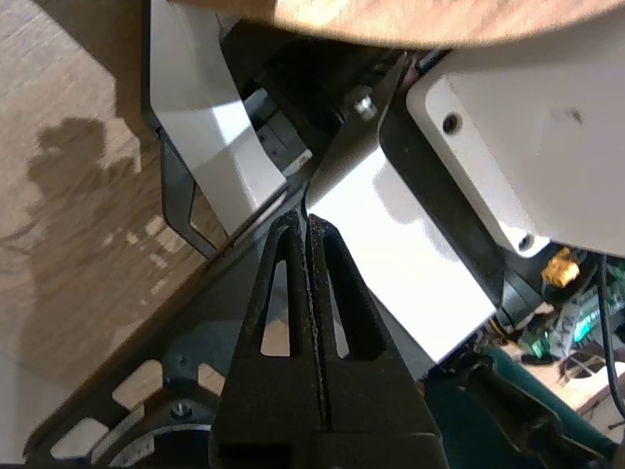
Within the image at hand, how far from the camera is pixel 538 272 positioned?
0.302m

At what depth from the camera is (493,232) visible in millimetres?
291

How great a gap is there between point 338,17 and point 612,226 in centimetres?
18.8

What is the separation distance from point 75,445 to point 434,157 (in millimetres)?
271

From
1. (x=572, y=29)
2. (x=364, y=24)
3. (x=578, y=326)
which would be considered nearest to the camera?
(x=364, y=24)

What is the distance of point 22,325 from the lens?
74.4cm

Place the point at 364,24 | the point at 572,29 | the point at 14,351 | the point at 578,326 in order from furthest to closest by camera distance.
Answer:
the point at 14,351 > the point at 578,326 > the point at 572,29 > the point at 364,24

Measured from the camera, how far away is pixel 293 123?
1.758ft

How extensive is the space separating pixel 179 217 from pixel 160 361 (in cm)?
29.3

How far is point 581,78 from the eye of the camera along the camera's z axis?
0.554 ft

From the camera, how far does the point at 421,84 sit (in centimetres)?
24.5

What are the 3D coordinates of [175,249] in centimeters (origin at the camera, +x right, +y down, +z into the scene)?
(-25.8, 2.7, 79.3)

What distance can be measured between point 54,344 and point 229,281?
2.392 feet

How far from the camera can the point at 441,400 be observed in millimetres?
999

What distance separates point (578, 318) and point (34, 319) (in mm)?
823

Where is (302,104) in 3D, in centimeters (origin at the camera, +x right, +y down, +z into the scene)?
(-1.3, -15.7, 52.6)

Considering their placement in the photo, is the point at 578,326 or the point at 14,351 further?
the point at 14,351

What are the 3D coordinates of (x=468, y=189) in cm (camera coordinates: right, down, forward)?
(9.3, -2.7, 27.1)

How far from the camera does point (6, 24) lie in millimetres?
544

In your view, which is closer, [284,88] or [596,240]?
[596,240]

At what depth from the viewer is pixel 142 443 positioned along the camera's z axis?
22.5cm

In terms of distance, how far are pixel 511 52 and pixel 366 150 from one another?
7.4cm
